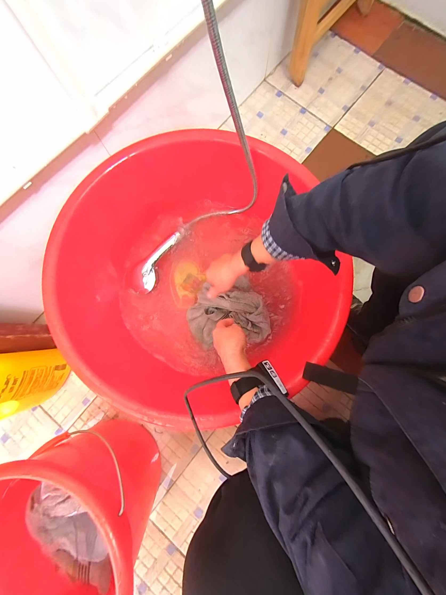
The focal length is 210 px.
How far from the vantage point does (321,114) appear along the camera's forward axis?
68.7 cm

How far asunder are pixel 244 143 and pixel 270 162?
79 mm

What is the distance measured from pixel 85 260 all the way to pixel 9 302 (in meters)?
0.200

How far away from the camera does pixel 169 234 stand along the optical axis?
0.611m

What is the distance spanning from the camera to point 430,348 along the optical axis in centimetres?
16.8

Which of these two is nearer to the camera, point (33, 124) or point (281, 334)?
point (33, 124)

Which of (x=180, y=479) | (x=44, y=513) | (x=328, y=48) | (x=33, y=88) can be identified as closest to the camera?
(x=33, y=88)

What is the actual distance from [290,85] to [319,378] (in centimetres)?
90.4

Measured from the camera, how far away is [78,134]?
36.0 cm

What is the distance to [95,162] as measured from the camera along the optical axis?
17.38 inches

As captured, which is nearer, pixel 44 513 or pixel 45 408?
pixel 44 513

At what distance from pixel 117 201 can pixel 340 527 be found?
0.672m

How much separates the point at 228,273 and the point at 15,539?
665 millimetres

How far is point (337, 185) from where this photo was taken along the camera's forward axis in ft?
0.877

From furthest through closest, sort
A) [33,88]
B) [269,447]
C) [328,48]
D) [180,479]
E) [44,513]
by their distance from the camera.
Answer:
[328,48] → [180,479] → [44,513] → [33,88] → [269,447]

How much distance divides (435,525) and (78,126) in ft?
1.951

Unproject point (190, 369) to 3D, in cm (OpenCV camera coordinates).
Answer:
(-8.2, 18.4, 53.7)

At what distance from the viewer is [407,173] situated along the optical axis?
191 mm

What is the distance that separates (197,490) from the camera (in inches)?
20.15

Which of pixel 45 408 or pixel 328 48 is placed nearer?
pixel 45 408

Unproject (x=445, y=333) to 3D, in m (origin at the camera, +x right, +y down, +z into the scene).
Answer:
(0.166, 0.026, 0.156)

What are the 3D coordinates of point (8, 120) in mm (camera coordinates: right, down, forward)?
(-316, -261, 310)

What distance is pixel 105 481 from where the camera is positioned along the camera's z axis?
31.1 cm
